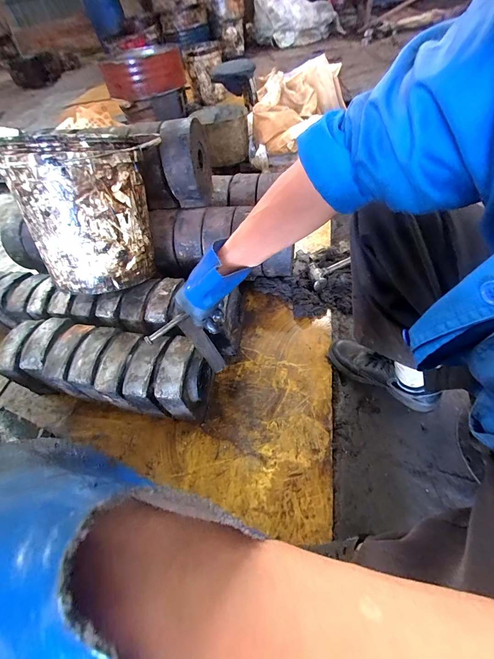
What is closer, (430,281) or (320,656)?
(320,656)

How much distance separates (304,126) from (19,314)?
1.272 meters

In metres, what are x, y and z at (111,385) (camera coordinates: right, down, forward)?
(-0.290, 0.119, 0.615)

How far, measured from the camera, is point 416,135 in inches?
10.39

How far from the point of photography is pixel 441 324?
0.861 feet

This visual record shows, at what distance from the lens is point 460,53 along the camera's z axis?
0.210m

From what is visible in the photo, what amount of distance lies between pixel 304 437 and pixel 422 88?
61.2 cm

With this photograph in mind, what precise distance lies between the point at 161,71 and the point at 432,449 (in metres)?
2.424

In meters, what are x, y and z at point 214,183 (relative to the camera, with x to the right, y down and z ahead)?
(-0.111, -0.502, 0.986)

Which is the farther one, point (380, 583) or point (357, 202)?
point (357, 202)

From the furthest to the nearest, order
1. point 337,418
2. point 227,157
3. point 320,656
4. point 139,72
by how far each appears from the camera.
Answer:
point 139,72 → point 227,157 → point 337,418 → point 320,656

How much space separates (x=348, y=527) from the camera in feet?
1.794

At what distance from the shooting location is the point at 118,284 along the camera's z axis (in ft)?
2.380

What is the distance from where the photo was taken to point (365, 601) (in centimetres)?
9.4

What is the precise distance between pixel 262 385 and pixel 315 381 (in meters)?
0.135

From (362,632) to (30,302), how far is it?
0.953 meters

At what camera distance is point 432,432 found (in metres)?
0.630

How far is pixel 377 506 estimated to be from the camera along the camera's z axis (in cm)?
55.7

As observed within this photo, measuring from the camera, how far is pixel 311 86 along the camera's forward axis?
1.280m

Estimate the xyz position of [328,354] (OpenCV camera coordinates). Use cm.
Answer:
(22.0, 6.9, 77.3)

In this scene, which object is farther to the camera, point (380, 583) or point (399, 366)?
point (399, 366)

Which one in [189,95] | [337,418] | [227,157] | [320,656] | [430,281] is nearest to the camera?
[320,656]

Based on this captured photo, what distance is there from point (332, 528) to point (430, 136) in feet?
2.054
